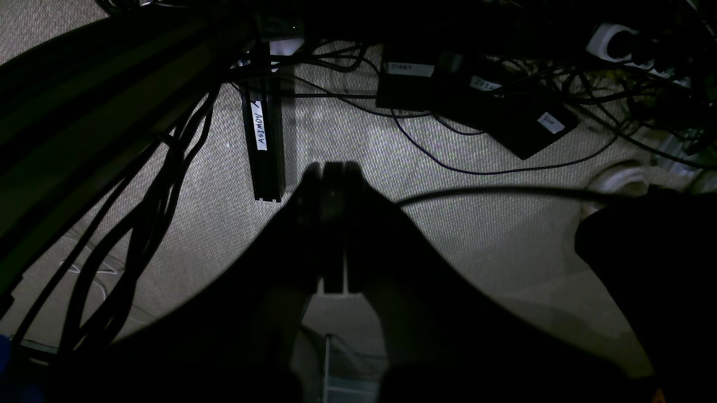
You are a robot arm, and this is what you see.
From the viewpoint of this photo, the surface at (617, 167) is 59 centimeters away.
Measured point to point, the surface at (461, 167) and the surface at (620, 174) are 30 centimeters apart.
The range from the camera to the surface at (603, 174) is 60 centimeters.
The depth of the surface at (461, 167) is 60 centimeters.
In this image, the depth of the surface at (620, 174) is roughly 58 centimeters.
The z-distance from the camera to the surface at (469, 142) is 57 centimeters.
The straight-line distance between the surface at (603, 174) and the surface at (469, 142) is 28 centimeters.
